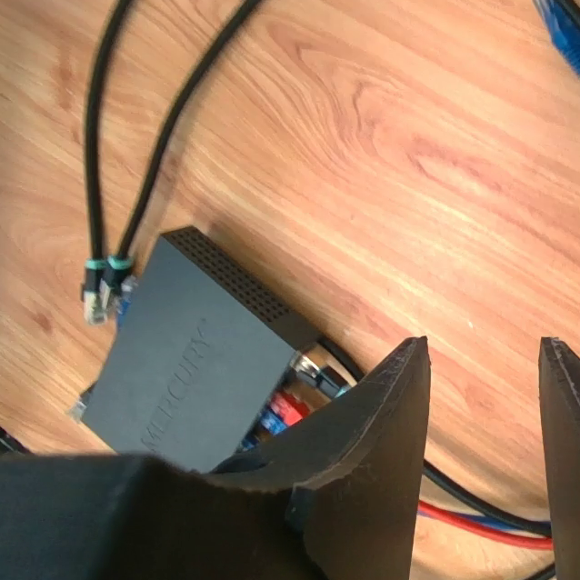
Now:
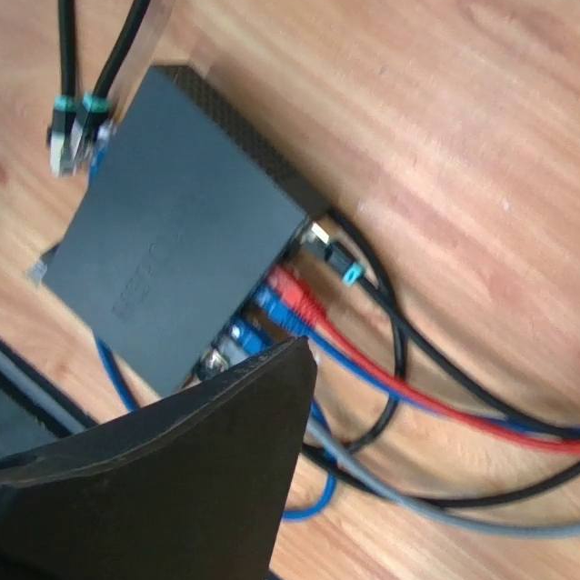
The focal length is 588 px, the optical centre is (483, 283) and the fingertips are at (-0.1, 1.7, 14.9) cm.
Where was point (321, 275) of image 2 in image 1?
[317, 397]
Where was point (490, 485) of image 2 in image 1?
[489, 579]
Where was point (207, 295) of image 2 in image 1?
[220, 423]
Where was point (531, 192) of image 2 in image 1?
[490, 311]
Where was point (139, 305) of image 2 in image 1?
[163, 435]
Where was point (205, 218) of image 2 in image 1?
[213, 357]
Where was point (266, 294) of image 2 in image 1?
[271, 417]
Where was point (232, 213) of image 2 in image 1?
[234, 351]
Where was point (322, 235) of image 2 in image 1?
[312, 364]
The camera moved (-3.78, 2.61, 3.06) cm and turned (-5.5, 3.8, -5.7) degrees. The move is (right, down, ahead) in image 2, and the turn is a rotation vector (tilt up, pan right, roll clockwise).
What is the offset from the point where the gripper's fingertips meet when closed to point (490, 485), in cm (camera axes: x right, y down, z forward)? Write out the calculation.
Same point in image 1: (489, 579)
Lens distortion: small
Corrected for the turn = (489, 579) rotated by (5.5, -3.8, 5.7) degrees = (425, 509)
Parallax in x = 425 − 490 = -65 px
Pixels from centre = 425 − 483 = -58 px
Depth = (focal length × move right − pixels from centre × move ahead) / parallax = (588 × (-3.78) − (-58) × 3.06) / (-65) = (-2222.64 − (-177.48)) / (-65) = -2045.16 / (-65) = 31.5 cm
Right of the camera = (x − centre x) × depth / focal length = (490 − 483) × 31.5 / 588 = 0.4 cm
Down from the camera = (y − centre y) × depth / focal length = (485 − 283) × 31.5 / 588 = 10.8 cm
Offset = (right, down, depth) − fingertips = (0.4, 10.8, 31.5) − (-0.1, 1.7, 14.9) = (0.5, 9.1, 16.6) cm
Would the fingertips close on that exact spot? no
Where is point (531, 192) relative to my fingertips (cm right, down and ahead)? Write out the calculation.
Same point in image 1: (490, 311)
Lens distortion: small
Corrected for the turn = (490, 311) rotated by (5.5, -3.8, 5.7) degrees = (451, 253)
Parallax in x = 451 − 531 = -80 px
Pixels from centre = 451 − 483 = -32 px
Depth = (focal length × move right − pixels from centre × move ahead) / parallax = (588 × (-3.78) − (-32) × 3.06) / (-80) = (-2222.64 − (-97.92)) / (-80) = -2124.72 / (-80) = 26.6 cm
Right of the camera = (x − centre x) × depth / focal length = (531 − 483) × 26.6 / 588 = 2.2 cm
Down from the camera = (y − centre y) × depth / focal length = (192 − 283) × 26.6 / 588 = -4.1 cm
Offset = (right, down, depth) − fingertips = (2.2, -4.1, 26.6) − (-0.1, 1.7, 14.9) = (2.3, -5.8, 11.7) cm
Would the fingertips close on that exact spot? no
